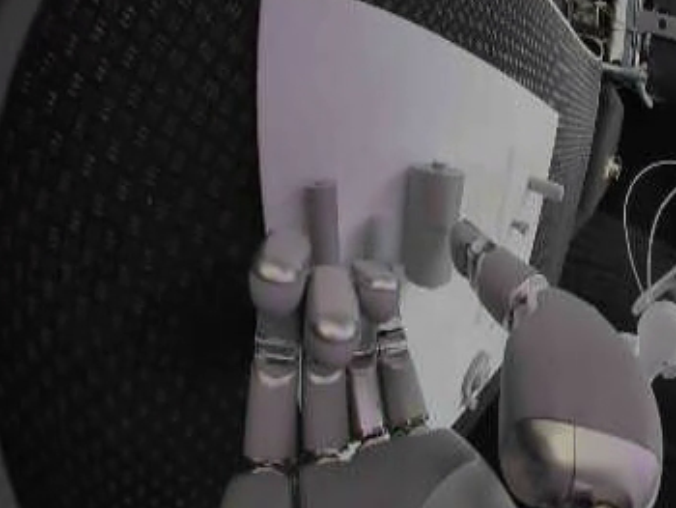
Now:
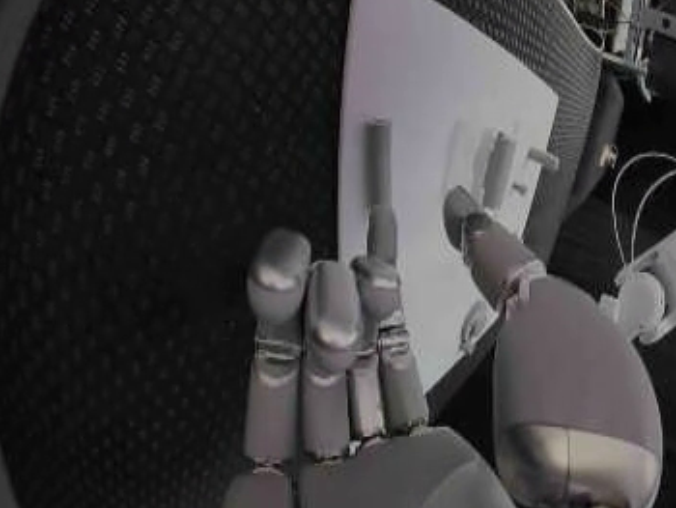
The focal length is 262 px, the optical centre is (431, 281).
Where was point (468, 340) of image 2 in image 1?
[469, 396]
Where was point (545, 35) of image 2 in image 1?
[542, 48]
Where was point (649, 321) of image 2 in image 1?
[674, 355]
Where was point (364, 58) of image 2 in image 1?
[298, 103]
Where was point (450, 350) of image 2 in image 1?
[452, 406]
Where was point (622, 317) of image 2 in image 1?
[643, 352]
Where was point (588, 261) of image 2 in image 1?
[597, 277]
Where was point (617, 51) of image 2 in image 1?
[613, 59]
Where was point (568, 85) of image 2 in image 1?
[568, 101]
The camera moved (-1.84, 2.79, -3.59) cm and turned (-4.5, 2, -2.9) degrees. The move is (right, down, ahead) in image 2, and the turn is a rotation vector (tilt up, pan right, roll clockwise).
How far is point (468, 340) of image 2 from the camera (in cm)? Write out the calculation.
In image 1: (469, 396)
Lens distortion: too large to triangulate
Depth by eye ~ 41.3 cm
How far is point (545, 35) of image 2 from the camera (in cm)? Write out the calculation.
In image 1: (542, 48)
Lens distortion: too large to triangulate
Depth by eye ~ 26.0 cm
